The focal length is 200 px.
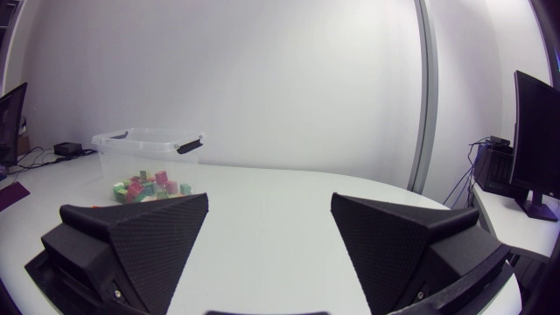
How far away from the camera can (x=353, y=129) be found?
0.783m

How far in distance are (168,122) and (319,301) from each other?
83.6 cm

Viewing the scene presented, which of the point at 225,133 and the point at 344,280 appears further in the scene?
the point at 225,133

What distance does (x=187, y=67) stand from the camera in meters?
0.732

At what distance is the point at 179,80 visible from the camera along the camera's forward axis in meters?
0.743

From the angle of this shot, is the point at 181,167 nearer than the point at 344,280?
No

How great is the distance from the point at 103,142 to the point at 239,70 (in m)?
0.557

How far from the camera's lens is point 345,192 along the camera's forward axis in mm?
591

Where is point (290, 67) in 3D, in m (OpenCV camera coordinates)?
(0.074, -0.312, 0.735)

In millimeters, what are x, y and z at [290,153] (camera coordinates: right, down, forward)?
(73, 25, 807)

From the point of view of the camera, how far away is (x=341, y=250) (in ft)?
1.066

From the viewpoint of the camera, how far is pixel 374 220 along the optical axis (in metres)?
0.064

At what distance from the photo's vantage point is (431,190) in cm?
82.0

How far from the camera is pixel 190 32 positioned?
698mm

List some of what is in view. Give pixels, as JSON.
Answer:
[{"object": "clear plastic container", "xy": [143, 143]}]

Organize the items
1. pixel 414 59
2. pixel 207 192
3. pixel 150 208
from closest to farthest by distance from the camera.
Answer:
1. pixel 150 208
2. pixel 207 192
3. pixel 414 59

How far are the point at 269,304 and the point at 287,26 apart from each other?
0.854 meters

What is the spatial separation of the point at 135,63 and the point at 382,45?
3.750 ft
